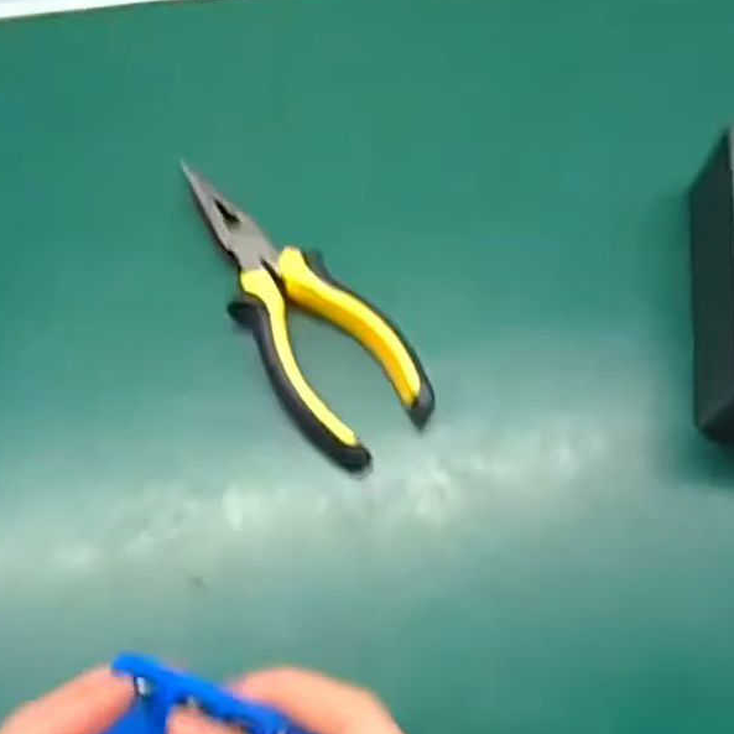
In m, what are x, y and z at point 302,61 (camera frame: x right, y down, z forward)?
(-0.037, -0.177, 0.470)

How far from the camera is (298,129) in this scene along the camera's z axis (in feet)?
1.581

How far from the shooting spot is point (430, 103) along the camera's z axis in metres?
0.488

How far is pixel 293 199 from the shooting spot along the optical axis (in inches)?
19.36

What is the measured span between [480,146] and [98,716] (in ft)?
1.217

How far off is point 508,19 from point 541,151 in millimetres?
78

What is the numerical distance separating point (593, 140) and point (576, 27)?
0.211 ft

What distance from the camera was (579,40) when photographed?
464mm

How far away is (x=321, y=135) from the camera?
48.6cm

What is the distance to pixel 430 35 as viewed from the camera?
0.474m

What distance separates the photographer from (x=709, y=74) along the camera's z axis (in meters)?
0.446

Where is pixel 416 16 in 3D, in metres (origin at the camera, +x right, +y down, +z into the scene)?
(0.029, -0.203, 0.469)

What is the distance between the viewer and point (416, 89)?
485mm

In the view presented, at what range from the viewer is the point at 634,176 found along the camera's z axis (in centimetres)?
47.2

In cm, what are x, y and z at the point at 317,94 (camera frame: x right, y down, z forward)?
(-2.9, -16.0, 47.9)

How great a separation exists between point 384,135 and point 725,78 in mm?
192

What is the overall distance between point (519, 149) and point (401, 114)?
7.3cm
